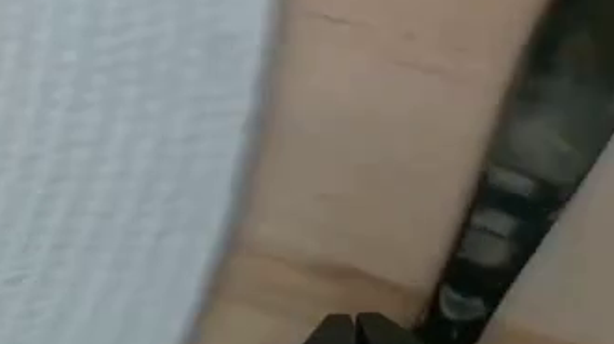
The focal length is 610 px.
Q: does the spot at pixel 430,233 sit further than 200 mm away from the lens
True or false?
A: false
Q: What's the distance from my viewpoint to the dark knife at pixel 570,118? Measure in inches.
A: 4.4 in
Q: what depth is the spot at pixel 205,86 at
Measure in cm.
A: 11.3 cm
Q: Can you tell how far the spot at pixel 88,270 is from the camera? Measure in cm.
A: 11.2 cm
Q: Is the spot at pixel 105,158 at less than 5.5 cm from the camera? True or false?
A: false
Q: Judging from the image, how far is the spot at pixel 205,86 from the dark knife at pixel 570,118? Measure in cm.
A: 6.7 cm
